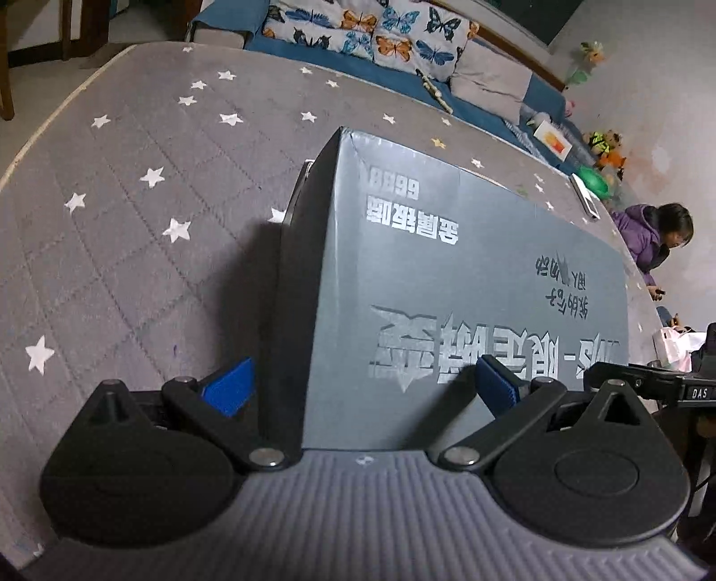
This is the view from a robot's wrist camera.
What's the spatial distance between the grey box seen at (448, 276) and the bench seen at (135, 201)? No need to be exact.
24cm
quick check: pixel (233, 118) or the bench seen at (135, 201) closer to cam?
the bench seen at (135, 201)
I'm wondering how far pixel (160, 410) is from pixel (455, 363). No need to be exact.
12cm
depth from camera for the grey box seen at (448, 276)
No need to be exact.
14cm
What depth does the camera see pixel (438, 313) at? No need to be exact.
14cm
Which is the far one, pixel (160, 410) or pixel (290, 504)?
pixel (160, 410)
